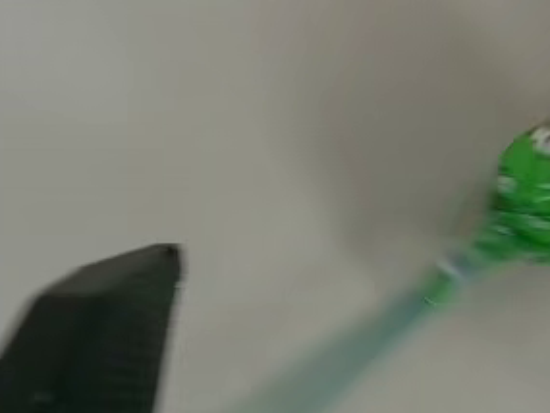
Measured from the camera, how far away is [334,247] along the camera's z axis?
13.7 cm

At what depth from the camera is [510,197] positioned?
13.2 centimetres

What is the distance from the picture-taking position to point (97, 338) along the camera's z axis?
75 mm

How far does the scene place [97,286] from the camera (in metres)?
0.082

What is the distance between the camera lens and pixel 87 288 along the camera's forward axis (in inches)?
3.22
